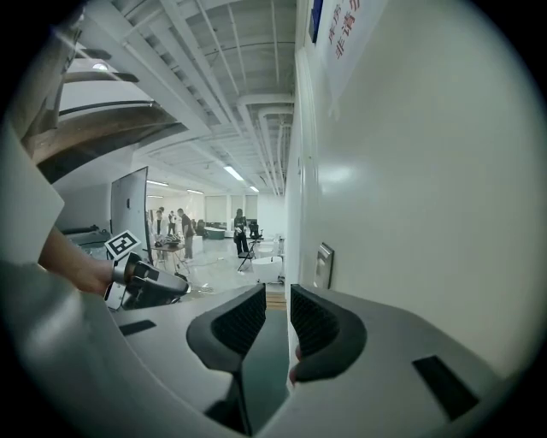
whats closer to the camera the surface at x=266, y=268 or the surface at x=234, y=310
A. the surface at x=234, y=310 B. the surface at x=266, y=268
A.
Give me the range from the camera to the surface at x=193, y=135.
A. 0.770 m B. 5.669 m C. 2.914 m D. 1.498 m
D.
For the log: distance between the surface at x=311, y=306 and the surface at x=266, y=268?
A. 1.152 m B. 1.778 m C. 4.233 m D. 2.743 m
D.
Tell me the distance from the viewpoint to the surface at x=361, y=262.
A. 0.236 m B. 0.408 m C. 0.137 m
C.
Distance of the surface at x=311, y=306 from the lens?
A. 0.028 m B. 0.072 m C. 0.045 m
B.
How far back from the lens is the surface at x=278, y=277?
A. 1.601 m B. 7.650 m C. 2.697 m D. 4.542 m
C.
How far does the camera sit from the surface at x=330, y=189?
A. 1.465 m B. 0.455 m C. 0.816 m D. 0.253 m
D.
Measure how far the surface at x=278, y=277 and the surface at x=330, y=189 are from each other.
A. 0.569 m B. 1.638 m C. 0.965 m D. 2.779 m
D.
